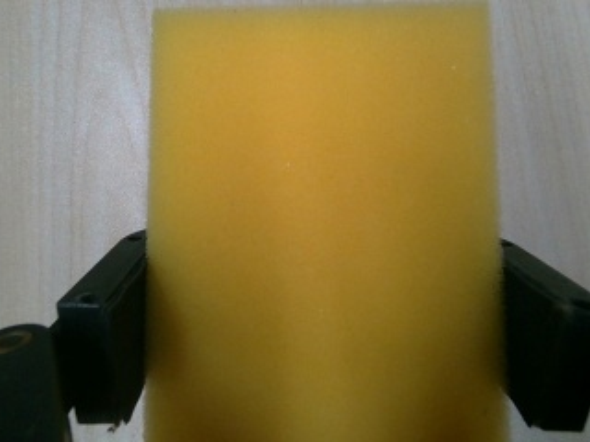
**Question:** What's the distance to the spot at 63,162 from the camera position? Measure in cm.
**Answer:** Somewhere near 11.3 centimetres.

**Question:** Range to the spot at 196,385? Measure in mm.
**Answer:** I'd estimate 69 millimetres.

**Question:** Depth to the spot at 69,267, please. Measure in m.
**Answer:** Maybe 0.111 metres.

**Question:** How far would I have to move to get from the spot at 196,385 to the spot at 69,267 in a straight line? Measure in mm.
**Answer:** Best guess: 65 millimetres.

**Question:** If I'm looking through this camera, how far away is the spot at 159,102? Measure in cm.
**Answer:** About 7.2 centimetres.

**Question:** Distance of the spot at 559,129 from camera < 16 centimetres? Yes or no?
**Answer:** Yes

